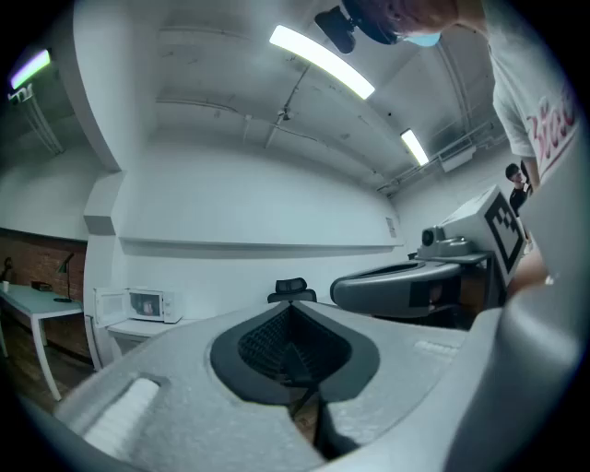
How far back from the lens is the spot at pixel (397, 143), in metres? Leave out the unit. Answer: 2.33
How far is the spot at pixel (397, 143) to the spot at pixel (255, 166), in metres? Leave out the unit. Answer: 3.08
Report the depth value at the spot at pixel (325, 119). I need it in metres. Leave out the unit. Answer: 1.93
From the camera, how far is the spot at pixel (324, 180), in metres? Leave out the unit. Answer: 2.50
